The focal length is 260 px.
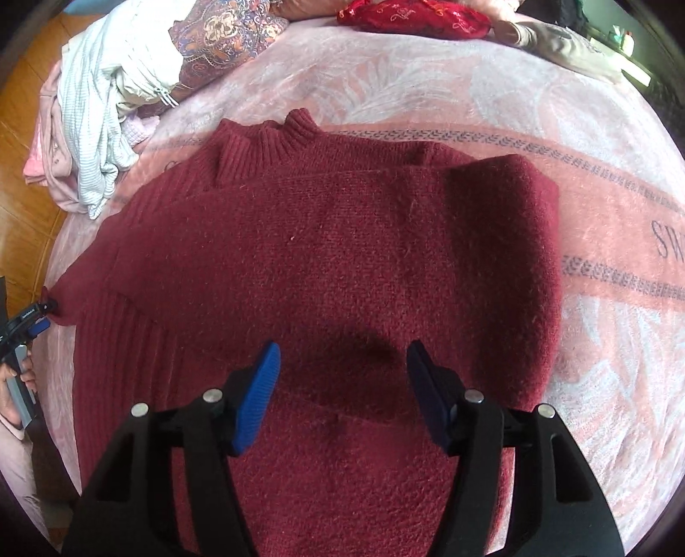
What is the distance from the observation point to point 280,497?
127 millimetres

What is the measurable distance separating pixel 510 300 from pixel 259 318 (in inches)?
5.97

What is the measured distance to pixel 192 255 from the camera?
200 mm

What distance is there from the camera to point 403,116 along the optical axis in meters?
0.209

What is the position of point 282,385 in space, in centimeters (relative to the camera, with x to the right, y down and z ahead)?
(-3.8, 6.3, 14.8)

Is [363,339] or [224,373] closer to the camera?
[363,339]

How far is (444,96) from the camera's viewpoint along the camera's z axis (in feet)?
0.685

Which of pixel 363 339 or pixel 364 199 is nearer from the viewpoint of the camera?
pixel 363 339

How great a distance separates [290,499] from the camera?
0.126 metres

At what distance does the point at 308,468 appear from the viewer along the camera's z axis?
13.1cm

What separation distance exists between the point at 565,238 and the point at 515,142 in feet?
0.333

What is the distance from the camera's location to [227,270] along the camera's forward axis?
186 mm

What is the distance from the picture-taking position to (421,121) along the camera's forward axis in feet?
0.660

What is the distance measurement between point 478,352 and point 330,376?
0.270 feet

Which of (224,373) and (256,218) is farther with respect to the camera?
(256,218)

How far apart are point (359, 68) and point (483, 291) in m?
0.318

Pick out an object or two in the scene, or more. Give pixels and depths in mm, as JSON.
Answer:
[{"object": "pink bed", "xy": [535, 107], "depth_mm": 181}]

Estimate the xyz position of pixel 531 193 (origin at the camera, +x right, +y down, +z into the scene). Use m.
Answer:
(0.103, -0.049, 0.112)
